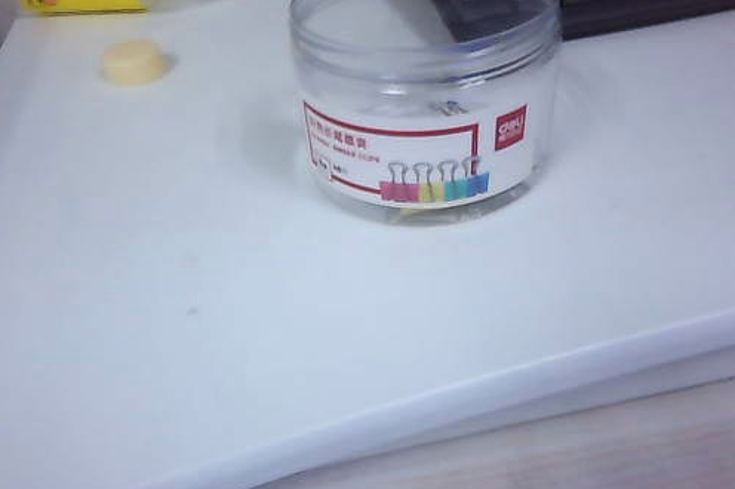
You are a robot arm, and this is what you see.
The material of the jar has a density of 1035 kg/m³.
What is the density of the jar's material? The jar's material has a density of 1035 kg/m³.
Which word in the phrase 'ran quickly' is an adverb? Quickly
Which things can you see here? There is a clear round jar with a label, a small pale yellow cap, part of a yellow object and part of a dark object on a white tabletop.
What gripper opening do I need for the yellow cap at [135, 61]? Tell me briefly. About 1.6 inches across.
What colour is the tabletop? White
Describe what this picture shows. A clear plastic jar with a label picturing colourful binder clips stands on a white surface, with a small pale yellow cap to its left.
